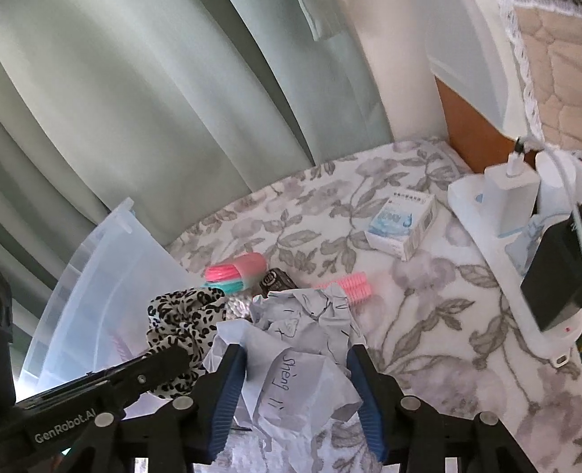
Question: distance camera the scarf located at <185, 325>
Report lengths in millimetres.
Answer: 165 millimetres

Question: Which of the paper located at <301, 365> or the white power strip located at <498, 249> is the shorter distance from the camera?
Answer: The paper

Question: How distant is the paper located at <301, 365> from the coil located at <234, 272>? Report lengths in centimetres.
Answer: 16.6 centimetres

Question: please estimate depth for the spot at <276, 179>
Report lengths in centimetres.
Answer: 43.6 centimetres

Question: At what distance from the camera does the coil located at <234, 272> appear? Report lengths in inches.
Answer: 10.0 inches

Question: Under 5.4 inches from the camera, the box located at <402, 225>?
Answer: No

